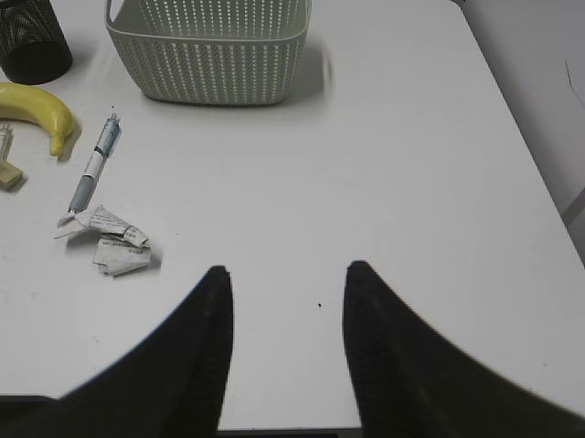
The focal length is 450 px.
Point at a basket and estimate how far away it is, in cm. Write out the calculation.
Location: (211, 46)
Endpoints: (118, 53), (301, 53)
Span in pixels = 301 - 118 = 183 px
Physical span: about 18.5 cm
Distance from the camera = focal length * physical span / span in pixels = 450 * 18.5 / 183 = 45.5 cm
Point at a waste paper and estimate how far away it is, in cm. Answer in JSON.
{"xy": [108, 242], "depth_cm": 37.2}
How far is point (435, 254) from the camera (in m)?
0.389
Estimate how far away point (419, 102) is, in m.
0.514
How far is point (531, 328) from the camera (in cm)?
34.9
